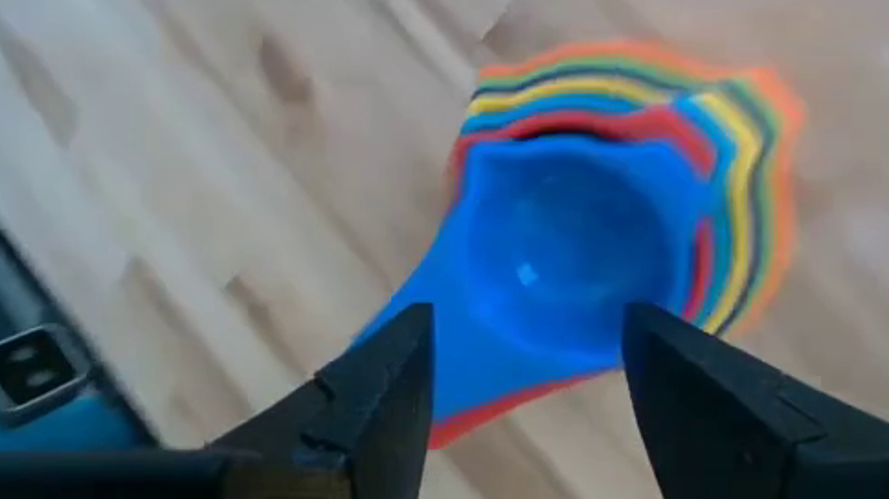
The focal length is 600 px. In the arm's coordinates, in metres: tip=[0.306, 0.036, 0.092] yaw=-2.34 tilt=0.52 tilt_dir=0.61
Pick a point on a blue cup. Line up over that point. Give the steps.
Blue cup: pixel (570, 250)
Going straight down, the gripper lands at: (601, 270)
Error right in the image: about -0.008 m
Error up in the image: about 0.003 m
Image right, in the arm's axes = (cos(yaw), sin(yaw)) = (cos(-2.34), sin(-2.34)) = (-0.696, -0.718)
Image up, in the arm's axes = (-sin(yaw), cos(yaw)) = (0.718, -0.696)
Move = error right * image right + error up * image up = -0.008 * (-0.696, -0.718) + 0.003 * (0.718, -0.696) = (0.008, 0.004) m
Goal = tip + move = (0.306, 0.036) + (0.008, 0.004) = (0.314, 0.040) m
Length of the move = sqrt(0.008^2 + 0.004^2) = 0.009 m
Lined up to begin with (within 0.02 m)? 0.009 < 0.02, so yes
